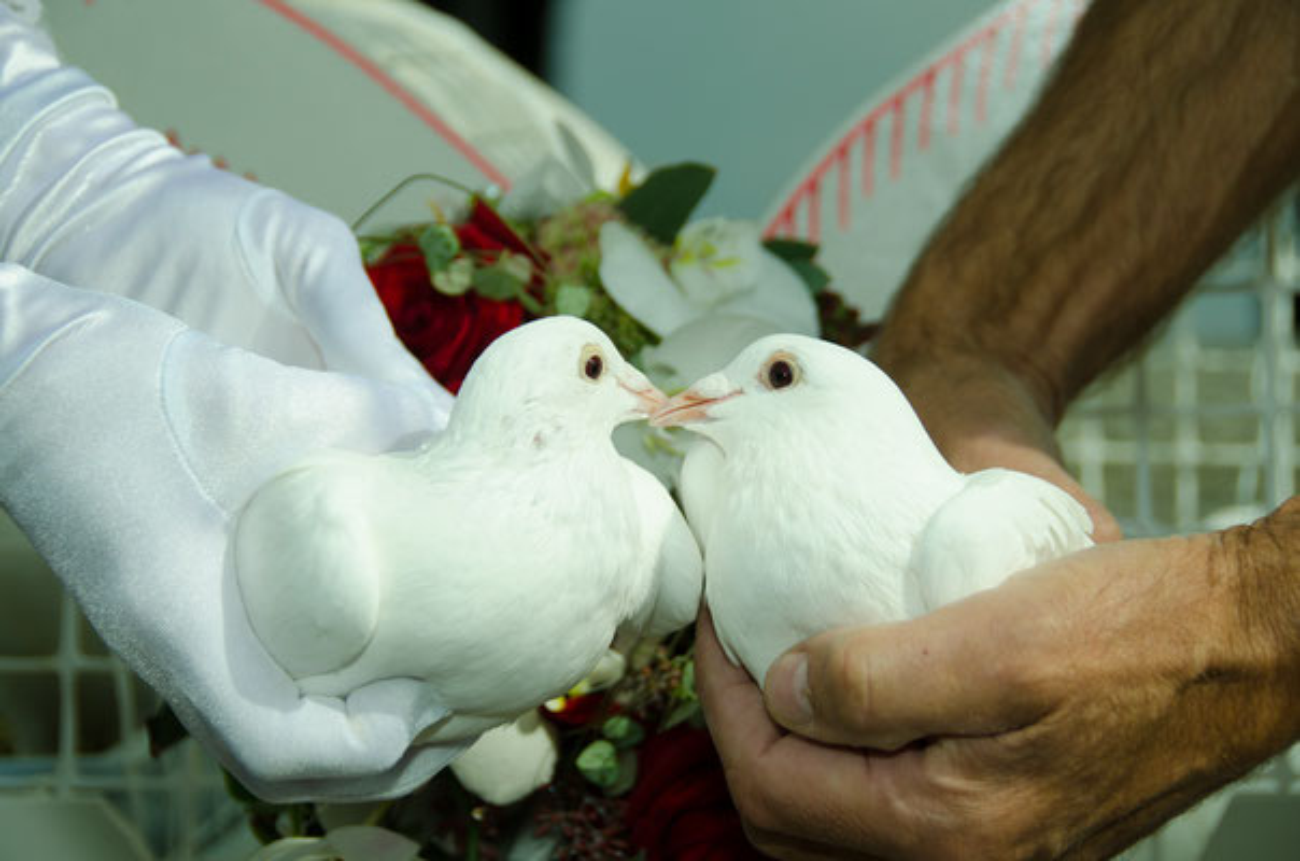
- What's the depth to the white dove seen at (476, 541)?
1: 0.294 meters
2: 0.459 meters
3: 0.188 meters
- 2
